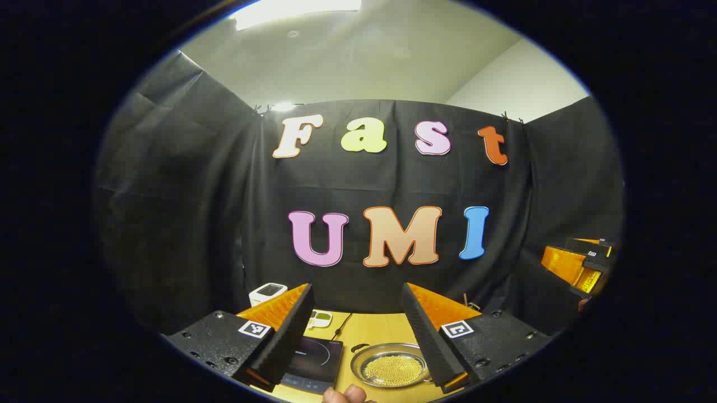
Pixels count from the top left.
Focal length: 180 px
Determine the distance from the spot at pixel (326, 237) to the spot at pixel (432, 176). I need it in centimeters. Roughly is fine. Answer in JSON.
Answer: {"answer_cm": 59}
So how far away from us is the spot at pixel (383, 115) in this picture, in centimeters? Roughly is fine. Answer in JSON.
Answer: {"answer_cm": 86}
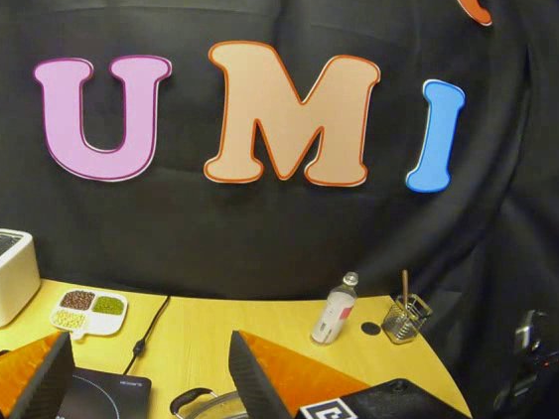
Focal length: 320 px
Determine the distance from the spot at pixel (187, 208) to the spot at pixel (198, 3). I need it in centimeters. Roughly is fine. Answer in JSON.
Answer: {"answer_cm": 48}
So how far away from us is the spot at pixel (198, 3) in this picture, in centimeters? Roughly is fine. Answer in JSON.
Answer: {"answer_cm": 49}
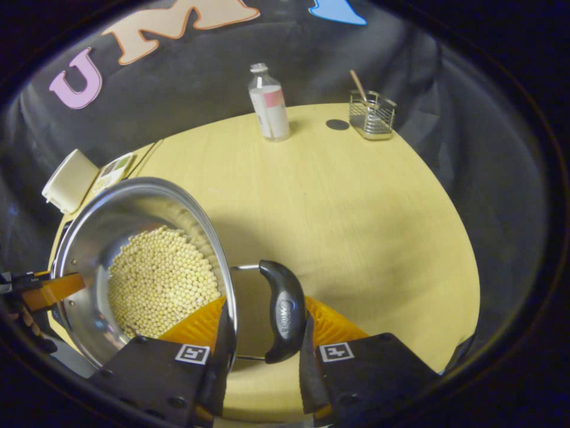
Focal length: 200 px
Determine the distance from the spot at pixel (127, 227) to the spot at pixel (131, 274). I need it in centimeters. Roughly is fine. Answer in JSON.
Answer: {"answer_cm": 7}
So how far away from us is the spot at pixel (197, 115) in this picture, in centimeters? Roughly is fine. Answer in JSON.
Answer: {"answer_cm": 45}
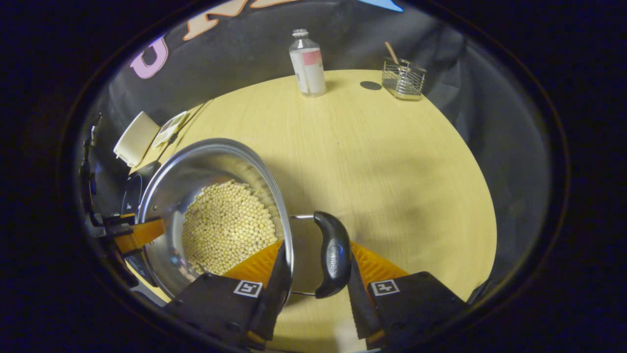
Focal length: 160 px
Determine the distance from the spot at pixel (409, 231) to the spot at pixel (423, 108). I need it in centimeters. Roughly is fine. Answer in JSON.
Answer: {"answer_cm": 31}
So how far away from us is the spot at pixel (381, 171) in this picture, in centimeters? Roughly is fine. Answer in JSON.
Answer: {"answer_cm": 21}
